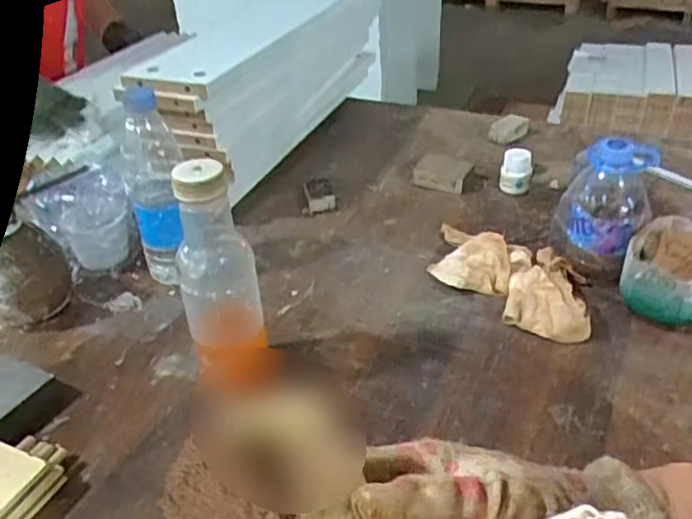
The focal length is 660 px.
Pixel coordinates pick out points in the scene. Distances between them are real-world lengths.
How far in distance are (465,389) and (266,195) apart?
0.395 meters

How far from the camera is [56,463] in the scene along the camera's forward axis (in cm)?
51.7

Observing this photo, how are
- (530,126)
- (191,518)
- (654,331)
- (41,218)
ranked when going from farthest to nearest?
(530,126) → (41,218) → (654,331) → (191,518)

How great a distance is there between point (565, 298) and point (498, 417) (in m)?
0.144

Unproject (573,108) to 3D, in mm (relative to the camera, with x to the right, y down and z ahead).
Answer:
(629, -418, 1830)

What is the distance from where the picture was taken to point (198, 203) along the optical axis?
0.490 meters

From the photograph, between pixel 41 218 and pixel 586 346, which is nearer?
pixel 586 346

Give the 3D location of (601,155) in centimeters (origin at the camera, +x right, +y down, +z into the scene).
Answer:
(24.7, -10.1, 64.1)

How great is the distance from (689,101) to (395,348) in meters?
1.466

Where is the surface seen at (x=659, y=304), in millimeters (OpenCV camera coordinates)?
(284, 41, 601)

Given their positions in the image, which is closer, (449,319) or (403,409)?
(403,409)

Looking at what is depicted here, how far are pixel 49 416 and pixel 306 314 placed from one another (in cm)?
24.7

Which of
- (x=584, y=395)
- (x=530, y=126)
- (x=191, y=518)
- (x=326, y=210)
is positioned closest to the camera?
(x=191, y=518)

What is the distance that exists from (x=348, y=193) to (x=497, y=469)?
0.652 meters

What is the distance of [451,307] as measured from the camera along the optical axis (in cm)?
66.5

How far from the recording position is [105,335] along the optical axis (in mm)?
651

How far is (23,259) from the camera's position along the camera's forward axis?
2.062 ft

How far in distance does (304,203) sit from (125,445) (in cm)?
39.5

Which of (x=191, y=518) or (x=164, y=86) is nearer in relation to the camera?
(x=191, y=518)

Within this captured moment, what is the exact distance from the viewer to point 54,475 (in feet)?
1.638

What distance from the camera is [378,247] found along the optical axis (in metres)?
0.760

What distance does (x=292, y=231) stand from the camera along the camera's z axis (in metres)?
0.798

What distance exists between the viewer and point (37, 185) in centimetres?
70.5
